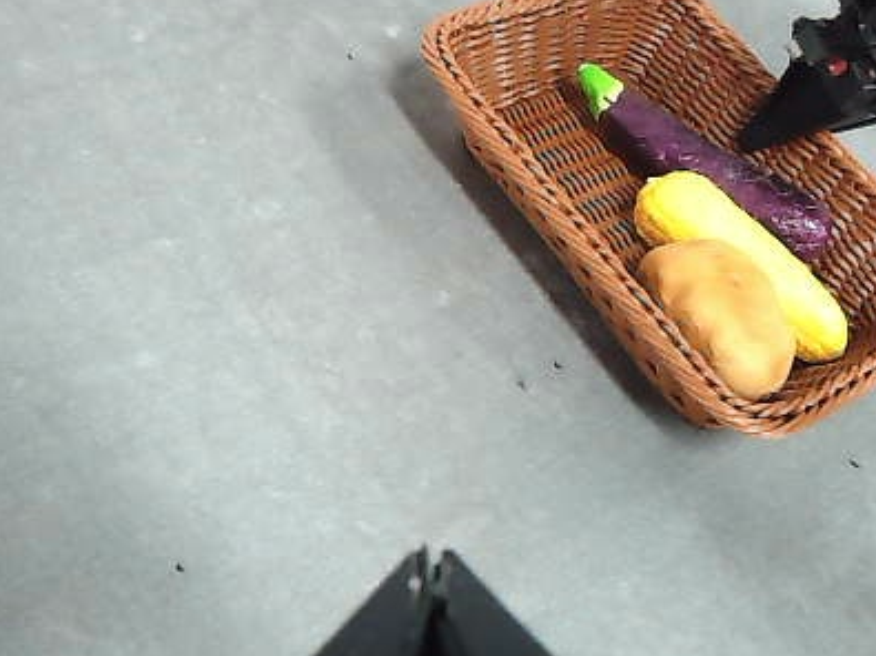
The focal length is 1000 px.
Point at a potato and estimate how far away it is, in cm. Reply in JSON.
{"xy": [717, 295], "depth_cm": 48.1}
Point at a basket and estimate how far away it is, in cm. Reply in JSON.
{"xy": [506, 56], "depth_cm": 58.6}
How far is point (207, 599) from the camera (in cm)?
41.7
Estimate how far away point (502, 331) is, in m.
0.524
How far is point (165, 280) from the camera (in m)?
0.498
